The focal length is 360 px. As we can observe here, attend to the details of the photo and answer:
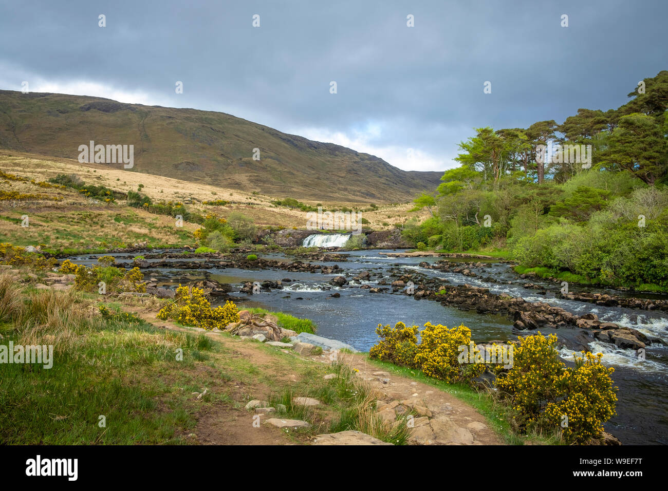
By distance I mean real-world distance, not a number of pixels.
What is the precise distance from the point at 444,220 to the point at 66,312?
2229 inches

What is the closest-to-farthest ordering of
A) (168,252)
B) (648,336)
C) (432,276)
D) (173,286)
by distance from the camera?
(648,336) < (173,286) < (432,276) < (168,252)

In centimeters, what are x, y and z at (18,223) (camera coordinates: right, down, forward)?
(-3790, -269, 4294)

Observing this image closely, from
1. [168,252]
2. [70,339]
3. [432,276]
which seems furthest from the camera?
[168,252]

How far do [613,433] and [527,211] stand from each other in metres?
39.6

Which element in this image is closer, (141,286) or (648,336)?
(648,336)

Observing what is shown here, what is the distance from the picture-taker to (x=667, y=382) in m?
10.3

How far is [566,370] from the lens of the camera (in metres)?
6.79

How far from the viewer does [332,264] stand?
39.9 meters

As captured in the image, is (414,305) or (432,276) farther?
(432,276)

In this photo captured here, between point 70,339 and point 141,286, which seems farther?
point 141,286

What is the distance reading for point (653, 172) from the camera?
35312 mm

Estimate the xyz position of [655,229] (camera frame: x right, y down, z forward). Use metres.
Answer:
(20.65, -1.01, 22.91)

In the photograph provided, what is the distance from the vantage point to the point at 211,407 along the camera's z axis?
522 centimetres

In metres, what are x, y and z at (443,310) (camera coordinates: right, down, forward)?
(5.94, 3.57, 19.44)

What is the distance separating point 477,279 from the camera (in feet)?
99.2

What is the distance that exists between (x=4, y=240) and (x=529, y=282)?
51491mm

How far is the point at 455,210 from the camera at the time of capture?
56.3 meters

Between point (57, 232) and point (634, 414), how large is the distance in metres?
54.8

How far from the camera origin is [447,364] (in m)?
8.88

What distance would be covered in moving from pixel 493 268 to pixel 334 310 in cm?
2312

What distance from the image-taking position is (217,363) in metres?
7.46

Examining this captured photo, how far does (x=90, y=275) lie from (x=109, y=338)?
12694 millimetres
